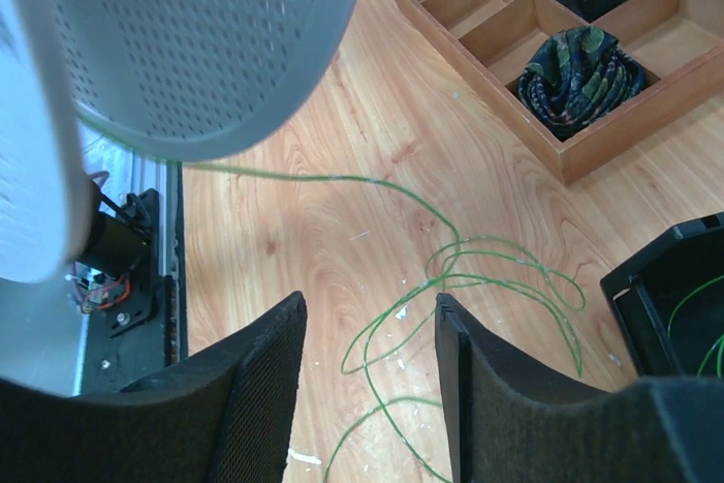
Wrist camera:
Am I, at my fingertips, closer than 45 centimeters to the wooden tray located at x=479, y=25? Return a boolean. True
What's the approach distance from the fingertips to the black plastic bin located at x=693, y=253 (centimeters)? 7.5
Lateral shift needed to align the end effector with the black plastic bin located at x=693, y=253 (centimeters)? right 17.6
